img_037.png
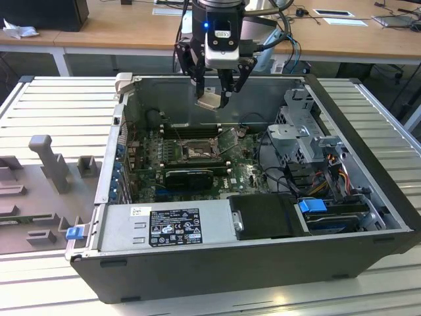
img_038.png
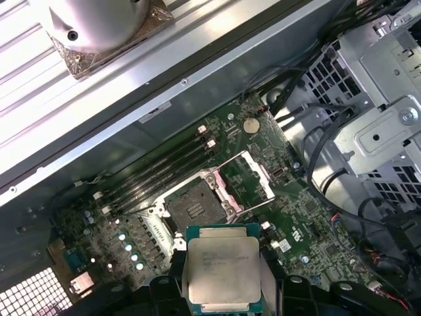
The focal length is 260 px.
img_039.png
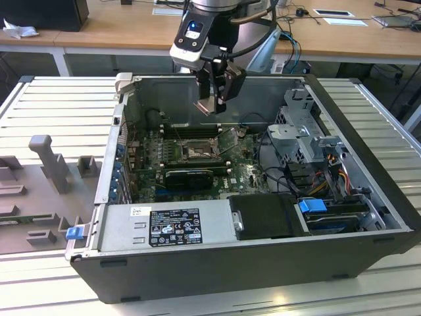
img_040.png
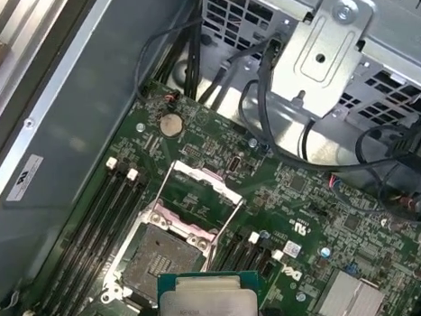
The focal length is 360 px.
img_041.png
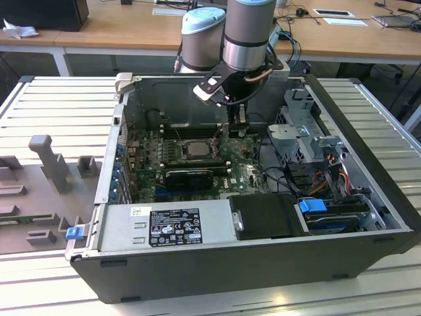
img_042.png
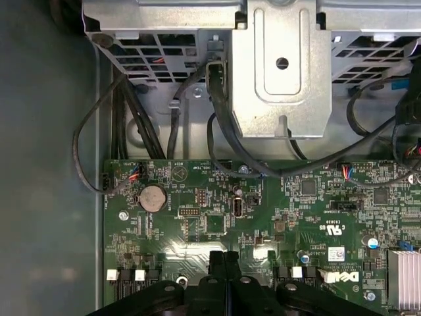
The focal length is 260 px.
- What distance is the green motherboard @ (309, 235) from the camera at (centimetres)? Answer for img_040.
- roughly 31.5 cm
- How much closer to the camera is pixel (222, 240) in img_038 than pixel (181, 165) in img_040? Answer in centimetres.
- 15.9 cm
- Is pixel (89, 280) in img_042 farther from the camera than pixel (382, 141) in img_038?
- no
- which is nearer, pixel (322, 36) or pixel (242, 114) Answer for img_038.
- pixel (322, 36)
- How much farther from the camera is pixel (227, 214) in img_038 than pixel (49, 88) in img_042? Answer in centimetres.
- 17.7 cm
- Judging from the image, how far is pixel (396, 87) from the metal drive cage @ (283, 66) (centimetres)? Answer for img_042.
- roughly 12.8 cm
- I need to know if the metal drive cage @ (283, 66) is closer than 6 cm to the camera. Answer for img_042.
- no
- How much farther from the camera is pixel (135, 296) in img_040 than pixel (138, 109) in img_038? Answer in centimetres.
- 12.0 cm
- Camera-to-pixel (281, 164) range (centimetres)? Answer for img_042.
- roughly 20.6 cm
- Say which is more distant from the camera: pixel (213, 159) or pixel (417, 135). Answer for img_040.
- pixel (213, 159)
